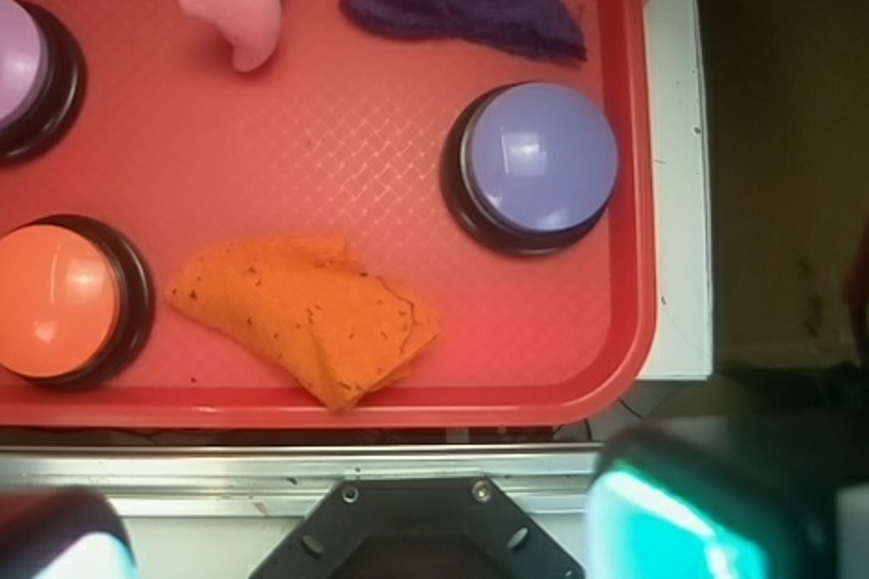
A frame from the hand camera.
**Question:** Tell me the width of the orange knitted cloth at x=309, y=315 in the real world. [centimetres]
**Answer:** Approximately 6.8 centimetres.

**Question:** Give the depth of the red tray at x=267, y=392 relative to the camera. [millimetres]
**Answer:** Approximately 303 millimetres.

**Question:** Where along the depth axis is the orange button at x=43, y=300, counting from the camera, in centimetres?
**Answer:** Approximately 27.1 centimetres.

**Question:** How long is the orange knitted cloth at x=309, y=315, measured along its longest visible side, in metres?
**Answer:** Approximately 0.106 metres.

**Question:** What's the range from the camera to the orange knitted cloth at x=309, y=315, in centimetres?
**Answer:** Approximately 27.2 centimetres.

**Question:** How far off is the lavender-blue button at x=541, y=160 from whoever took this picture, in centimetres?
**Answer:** Approximately 28.3 centimetres.

